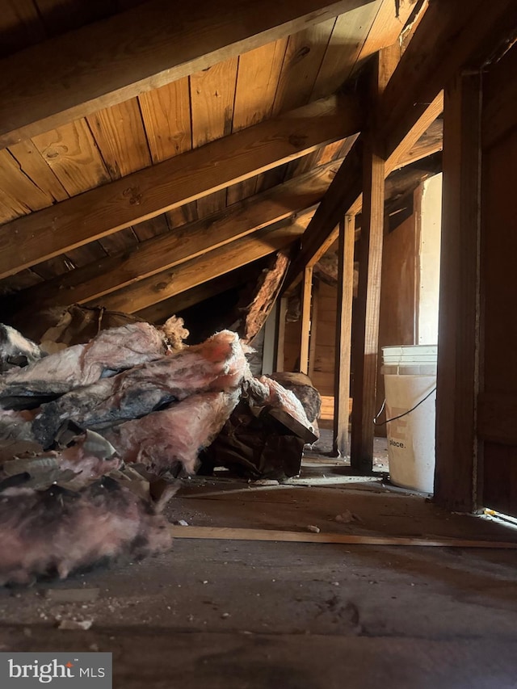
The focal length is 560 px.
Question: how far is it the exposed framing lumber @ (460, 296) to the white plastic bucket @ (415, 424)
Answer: 0.34 m

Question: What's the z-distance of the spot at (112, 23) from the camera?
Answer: 1.15 m

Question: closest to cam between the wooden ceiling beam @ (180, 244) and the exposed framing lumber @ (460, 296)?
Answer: The exposed framing lumber

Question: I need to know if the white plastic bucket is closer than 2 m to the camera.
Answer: Yes

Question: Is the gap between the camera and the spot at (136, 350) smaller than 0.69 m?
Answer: No

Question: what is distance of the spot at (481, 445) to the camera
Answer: 1.13 m

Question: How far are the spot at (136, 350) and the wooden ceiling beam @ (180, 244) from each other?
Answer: 0.87 m

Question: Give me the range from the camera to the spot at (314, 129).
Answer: 1.75 m

